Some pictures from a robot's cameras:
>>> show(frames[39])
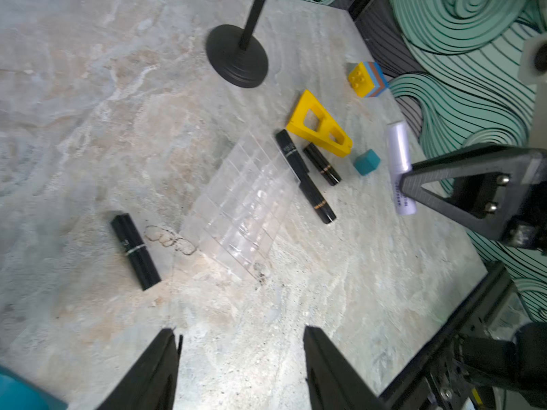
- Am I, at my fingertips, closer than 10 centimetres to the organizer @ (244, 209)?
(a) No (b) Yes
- a
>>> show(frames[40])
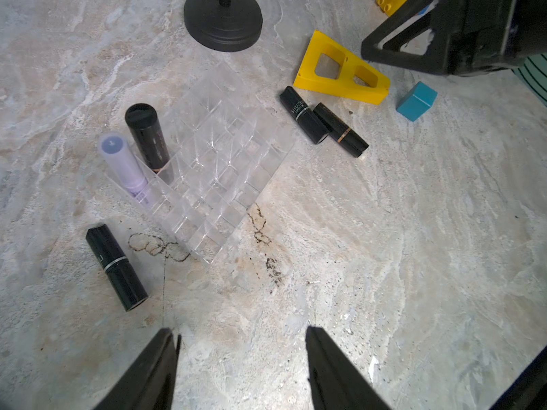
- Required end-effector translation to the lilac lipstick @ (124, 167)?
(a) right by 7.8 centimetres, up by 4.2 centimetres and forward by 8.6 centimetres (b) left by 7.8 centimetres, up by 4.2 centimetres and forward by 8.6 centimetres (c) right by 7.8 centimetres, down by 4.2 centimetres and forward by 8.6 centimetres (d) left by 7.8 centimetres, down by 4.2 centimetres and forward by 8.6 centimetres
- b
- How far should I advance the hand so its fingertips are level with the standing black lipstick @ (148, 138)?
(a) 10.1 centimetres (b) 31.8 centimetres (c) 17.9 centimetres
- a
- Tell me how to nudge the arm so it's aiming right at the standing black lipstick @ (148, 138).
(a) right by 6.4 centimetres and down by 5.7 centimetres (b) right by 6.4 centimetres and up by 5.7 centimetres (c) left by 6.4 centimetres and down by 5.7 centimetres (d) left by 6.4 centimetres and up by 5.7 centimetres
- d
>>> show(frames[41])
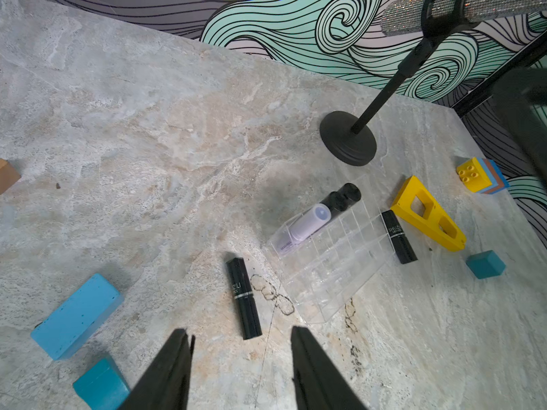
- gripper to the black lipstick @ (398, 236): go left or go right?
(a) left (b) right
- b
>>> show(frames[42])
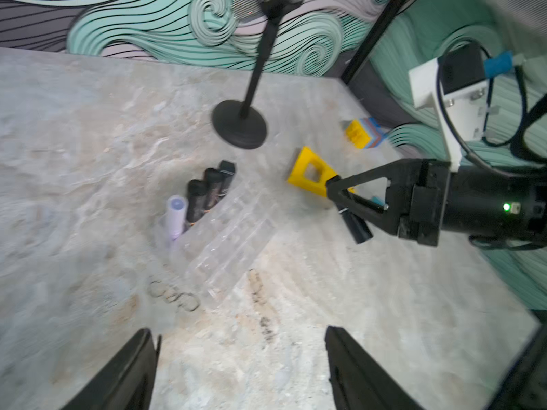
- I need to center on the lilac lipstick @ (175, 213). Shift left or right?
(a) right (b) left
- b
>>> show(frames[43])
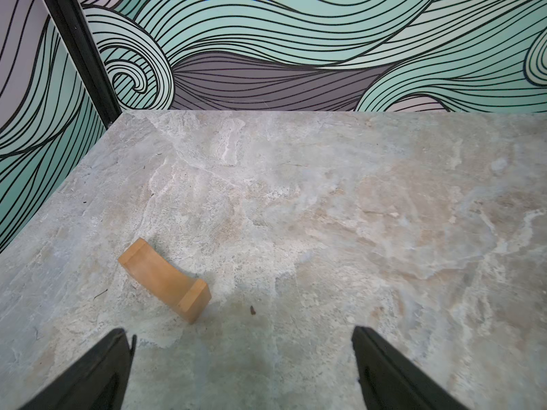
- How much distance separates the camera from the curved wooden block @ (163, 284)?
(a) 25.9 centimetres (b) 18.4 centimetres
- b
